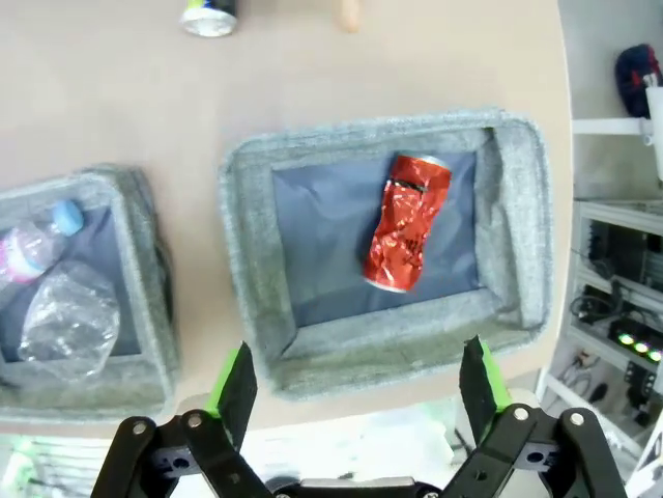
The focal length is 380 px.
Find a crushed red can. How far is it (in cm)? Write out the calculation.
Position in the image: (404, 222)
Endpoints: (383, 289), (427, 158)
Apparent span = √((427 - 383)² + (289 - 158)²) = 138 px
True span ≈ 12.3 cm
Depth = focal length · true span / apparent span = 380 · 12.3 / 138 = 33.9 cm
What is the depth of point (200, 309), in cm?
35.4
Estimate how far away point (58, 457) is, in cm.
50.2
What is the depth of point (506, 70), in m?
0.356
